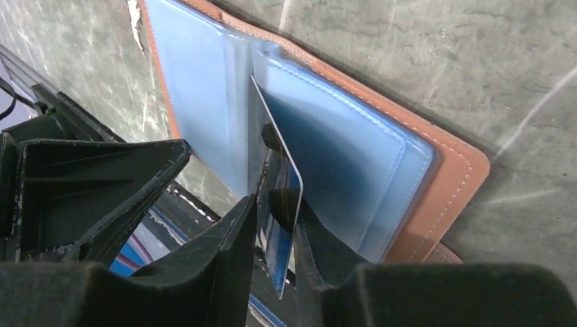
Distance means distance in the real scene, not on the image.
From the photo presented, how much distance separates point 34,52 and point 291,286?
40.6 cm

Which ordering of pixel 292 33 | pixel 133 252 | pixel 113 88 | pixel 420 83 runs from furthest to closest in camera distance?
pixel 133 252
pixel 113 88
pixel 292 33
pixel 420 83

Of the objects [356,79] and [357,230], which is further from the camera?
[357,230]

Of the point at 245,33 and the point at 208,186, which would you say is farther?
the point at 208,186

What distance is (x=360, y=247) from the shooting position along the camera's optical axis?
13.4 cm

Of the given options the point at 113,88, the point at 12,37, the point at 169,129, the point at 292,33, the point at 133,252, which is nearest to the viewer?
the point at 292,33

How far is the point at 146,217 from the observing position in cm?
38.0

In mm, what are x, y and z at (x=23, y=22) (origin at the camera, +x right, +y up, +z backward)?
(-286, 152, -375)

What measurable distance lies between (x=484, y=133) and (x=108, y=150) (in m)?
0.181

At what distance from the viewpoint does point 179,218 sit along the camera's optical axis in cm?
31.4

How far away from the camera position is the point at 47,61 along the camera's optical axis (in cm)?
38.6

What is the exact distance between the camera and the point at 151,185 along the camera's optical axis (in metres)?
0.188

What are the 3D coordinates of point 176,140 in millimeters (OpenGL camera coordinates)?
(-66, 13, -207)

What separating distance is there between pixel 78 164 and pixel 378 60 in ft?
0.546

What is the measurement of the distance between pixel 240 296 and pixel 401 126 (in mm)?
63

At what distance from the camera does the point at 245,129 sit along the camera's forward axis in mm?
152

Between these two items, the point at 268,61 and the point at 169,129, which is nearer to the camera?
the point at 268,61

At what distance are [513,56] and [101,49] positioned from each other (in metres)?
0.261

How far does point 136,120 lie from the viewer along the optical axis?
0.271 meters

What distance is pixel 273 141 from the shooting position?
136mm

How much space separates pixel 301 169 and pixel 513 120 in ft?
0.242

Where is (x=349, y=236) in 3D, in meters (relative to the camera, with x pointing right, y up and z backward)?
(0.023, -0.028, -0.136)

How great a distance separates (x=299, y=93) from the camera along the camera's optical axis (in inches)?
4.64
